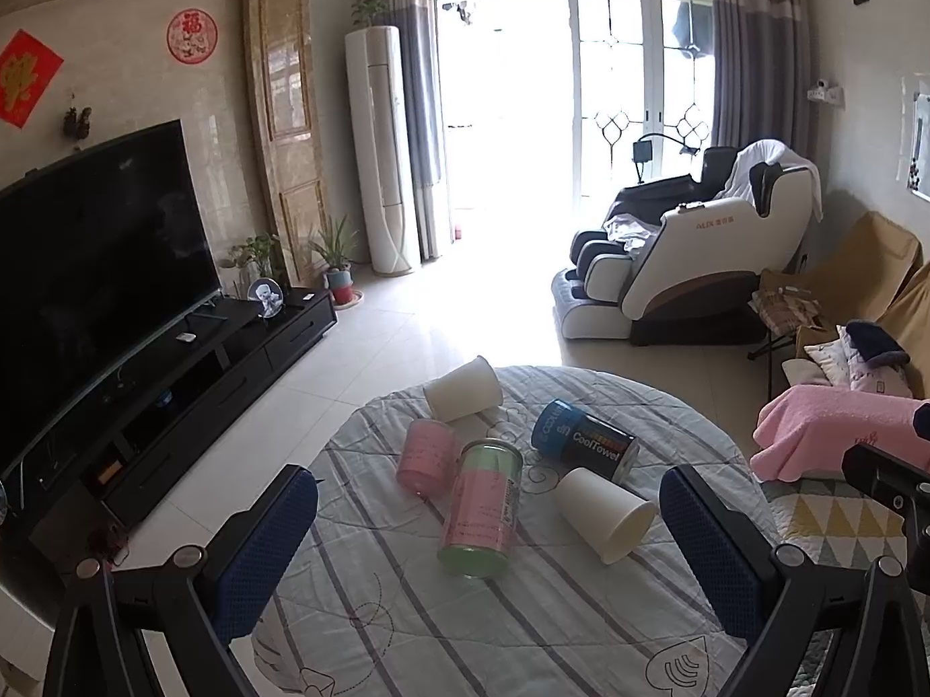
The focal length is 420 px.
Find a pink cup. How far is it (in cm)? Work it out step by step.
Location: (428, 456)
Edges: (419, 495), (439, 422)
Span in pixels = √((439 - 419)² + (495 - 422)²) = 76 px
Physical span ≈ 8.3 cm
Distance from the camera = focal length × physical span / span in pixels = 420 × 8.3 / 76 = 45.9 cm
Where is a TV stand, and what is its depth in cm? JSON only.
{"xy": [133, 414], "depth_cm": 105.3}
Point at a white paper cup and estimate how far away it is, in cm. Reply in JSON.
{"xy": [612, 520], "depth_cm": 33.0}
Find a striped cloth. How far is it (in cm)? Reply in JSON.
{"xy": [567, 665], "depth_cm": 26.7}
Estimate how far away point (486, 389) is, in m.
0.521
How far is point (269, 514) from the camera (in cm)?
8.1
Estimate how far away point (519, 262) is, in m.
2.868
